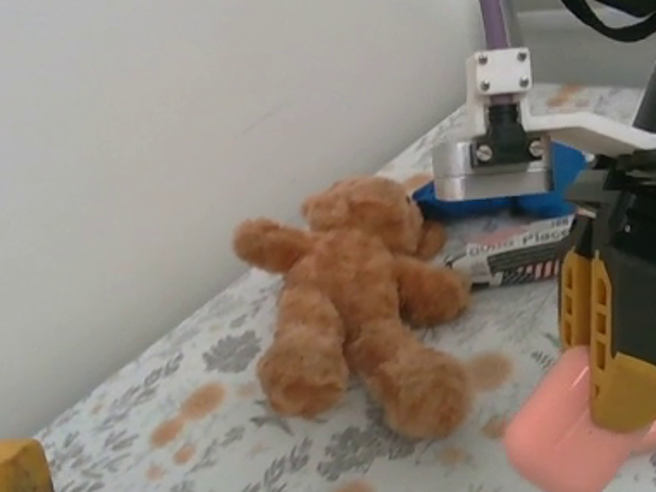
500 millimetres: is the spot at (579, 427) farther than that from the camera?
Nope
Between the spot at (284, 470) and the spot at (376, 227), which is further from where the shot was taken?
Ranking the spot at (376, 227) and the spot at (284, 470) by depth, the farther comes out as the spot at (376, 227).
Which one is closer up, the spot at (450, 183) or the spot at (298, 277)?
Out of the spot at (450, 183) and the spot at (298, 277), closest to the camera is the spot at (450, 183).
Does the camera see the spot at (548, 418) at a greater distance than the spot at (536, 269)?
Nope
